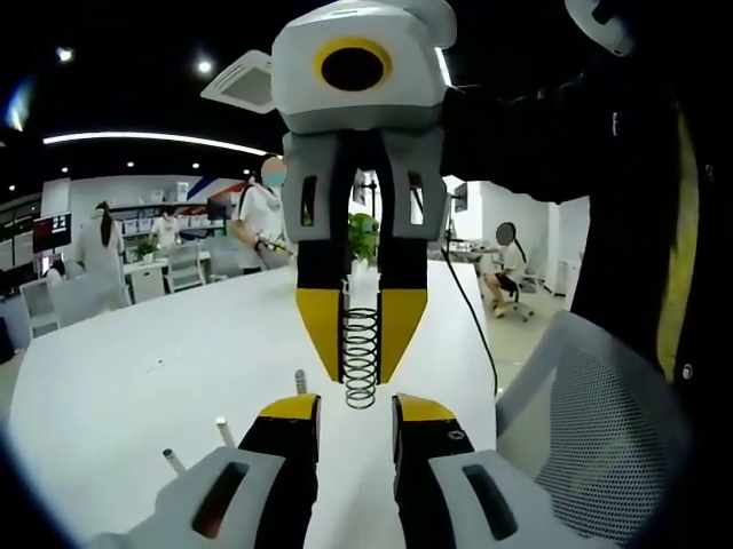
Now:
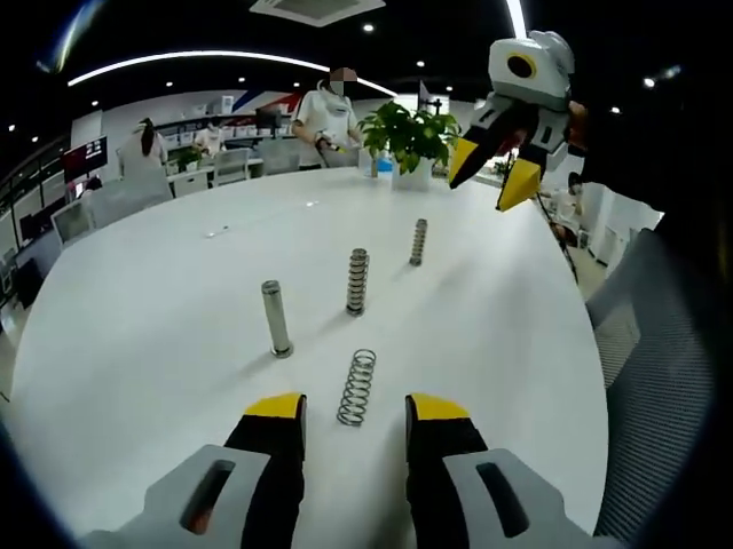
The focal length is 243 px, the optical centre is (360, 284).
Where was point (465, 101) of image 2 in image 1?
hidden
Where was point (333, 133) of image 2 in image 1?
[270, 232]
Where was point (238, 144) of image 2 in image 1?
[193, 234]
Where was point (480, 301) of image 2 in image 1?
[354, 440]
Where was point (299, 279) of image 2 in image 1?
[207, 426]
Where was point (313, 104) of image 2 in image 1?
[253, 200]
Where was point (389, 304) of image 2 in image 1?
hidden
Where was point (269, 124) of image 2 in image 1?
[220, 215]
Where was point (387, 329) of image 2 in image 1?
hidden
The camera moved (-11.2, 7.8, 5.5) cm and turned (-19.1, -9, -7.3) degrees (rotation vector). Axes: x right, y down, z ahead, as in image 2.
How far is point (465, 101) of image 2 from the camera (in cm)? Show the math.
Match in image 1: hidden, so can't triangulate
Estimated depth ≈ 408.2 cm
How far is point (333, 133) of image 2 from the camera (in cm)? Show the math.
Match in image 1: (270, 232)
Lens distortion: too large to triangulate
Estimated depth ≈ 132.1 cm
